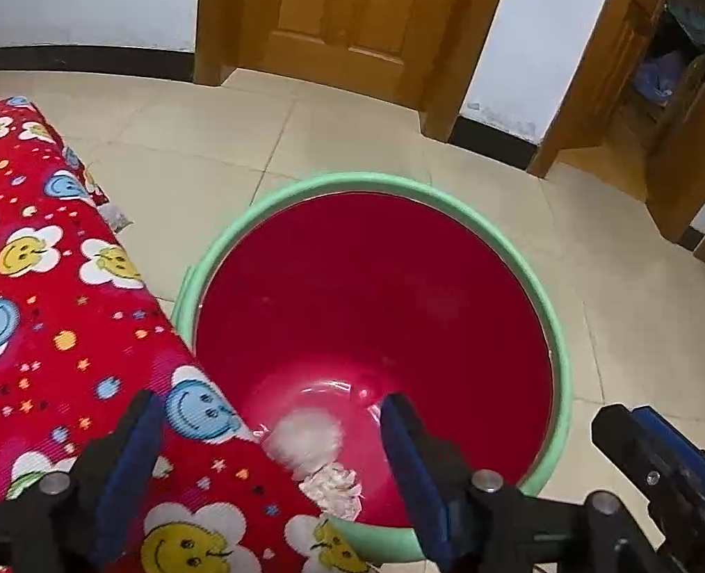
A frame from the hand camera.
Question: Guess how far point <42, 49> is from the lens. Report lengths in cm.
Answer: Maybe 123.8 centimeters.

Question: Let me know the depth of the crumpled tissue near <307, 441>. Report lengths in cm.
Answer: I'd say 38.3 centimeters.

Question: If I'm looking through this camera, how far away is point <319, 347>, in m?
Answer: Depth: 0.420 meters.

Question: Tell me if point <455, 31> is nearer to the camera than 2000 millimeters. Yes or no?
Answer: Yes

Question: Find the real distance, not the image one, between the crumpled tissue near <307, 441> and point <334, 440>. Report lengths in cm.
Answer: Roughly 2.5 centimeters.

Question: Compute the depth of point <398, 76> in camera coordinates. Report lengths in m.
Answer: The depth is 1.544 meters.

